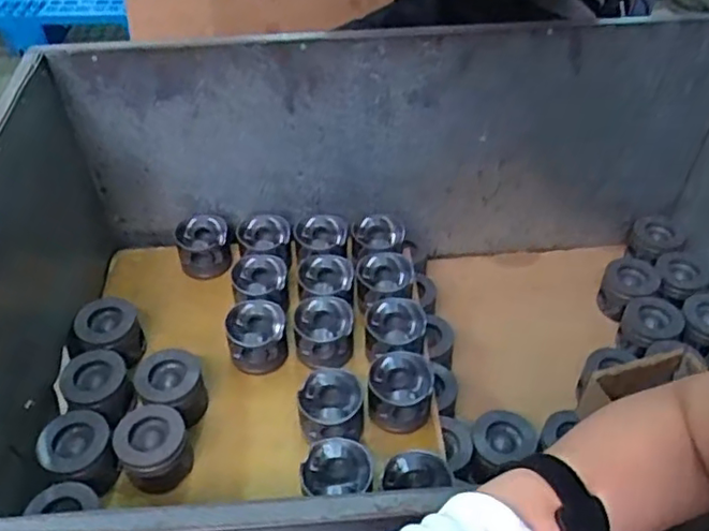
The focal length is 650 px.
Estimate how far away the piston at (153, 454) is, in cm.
86.7
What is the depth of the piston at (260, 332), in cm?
99.1
